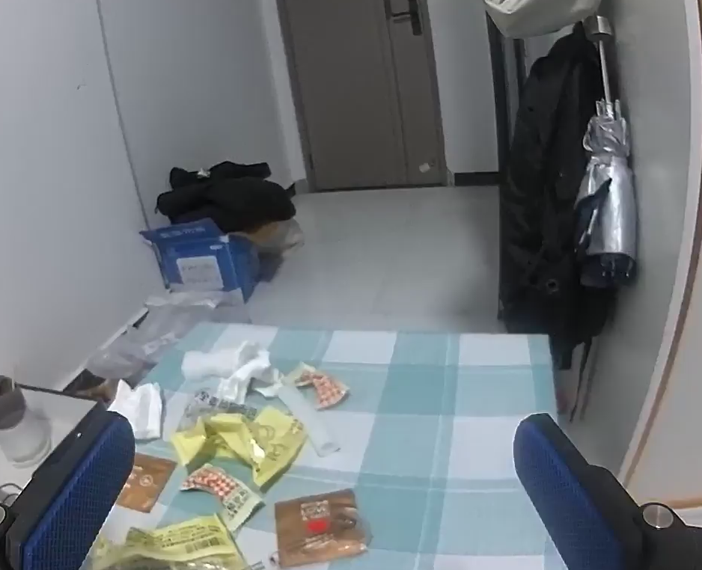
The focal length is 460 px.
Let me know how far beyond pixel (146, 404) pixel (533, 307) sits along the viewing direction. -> I'd say 7.2 inches.
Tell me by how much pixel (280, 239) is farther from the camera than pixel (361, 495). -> That's about 61.9 inches.
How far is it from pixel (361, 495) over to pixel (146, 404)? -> It comes to 9.3 inches.
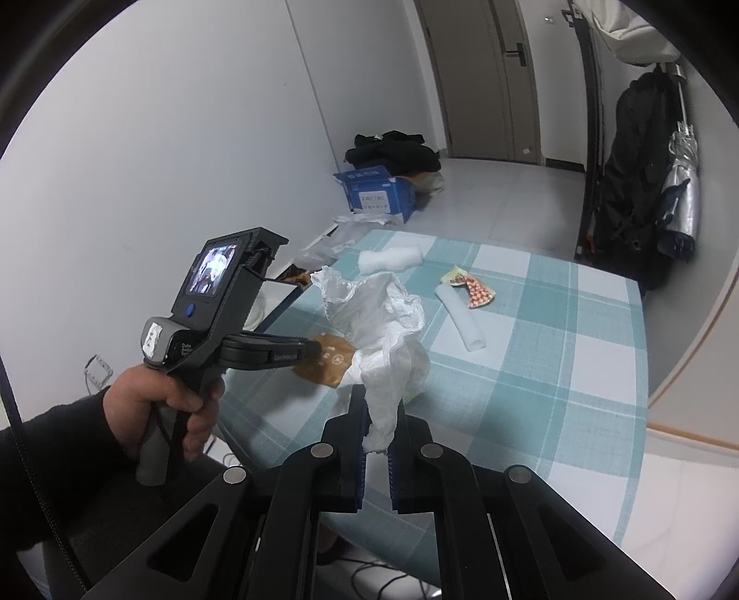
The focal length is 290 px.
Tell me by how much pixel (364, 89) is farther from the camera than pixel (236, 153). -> That's about 16.8 inches.
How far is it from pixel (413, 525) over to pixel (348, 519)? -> It comes to 2.0 inches.
